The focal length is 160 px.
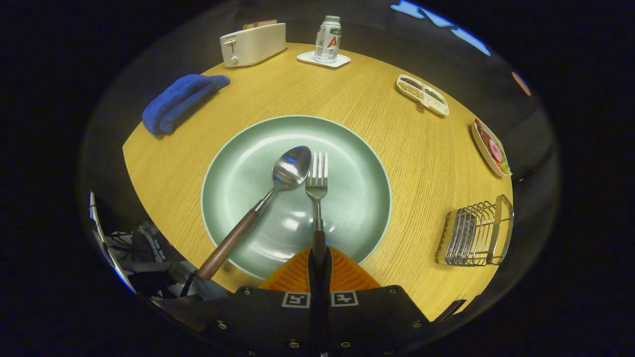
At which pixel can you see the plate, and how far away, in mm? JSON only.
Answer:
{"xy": [233, 173], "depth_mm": 178}

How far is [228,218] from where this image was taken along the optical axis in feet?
0.521

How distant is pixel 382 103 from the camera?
0.878 feet

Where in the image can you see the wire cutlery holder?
[475,232]

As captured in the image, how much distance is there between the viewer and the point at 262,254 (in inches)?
5.93

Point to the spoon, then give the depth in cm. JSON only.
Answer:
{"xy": [291, 170], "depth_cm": 18.1}

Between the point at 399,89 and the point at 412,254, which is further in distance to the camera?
the point at 399,89

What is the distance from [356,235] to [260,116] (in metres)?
0.242

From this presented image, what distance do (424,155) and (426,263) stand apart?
7.65 inches

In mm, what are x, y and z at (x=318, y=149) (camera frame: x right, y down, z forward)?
(-4, -52, 204)

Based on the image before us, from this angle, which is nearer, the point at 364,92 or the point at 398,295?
the point at 398,295

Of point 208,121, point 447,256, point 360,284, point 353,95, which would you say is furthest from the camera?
point 353,95

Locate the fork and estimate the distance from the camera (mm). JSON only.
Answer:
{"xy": [317, 188], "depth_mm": 184}

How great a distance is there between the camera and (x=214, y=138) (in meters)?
0.211

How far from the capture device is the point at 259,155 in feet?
0.631

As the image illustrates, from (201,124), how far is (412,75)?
64.0 centimetres

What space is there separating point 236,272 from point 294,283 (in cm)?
11.9

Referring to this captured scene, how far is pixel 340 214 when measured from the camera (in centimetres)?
17.7

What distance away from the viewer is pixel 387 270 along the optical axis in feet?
0.531

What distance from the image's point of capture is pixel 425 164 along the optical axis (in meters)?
0.222

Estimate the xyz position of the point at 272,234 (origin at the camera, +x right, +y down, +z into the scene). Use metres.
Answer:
(-0.054, 0.062, 0.164)
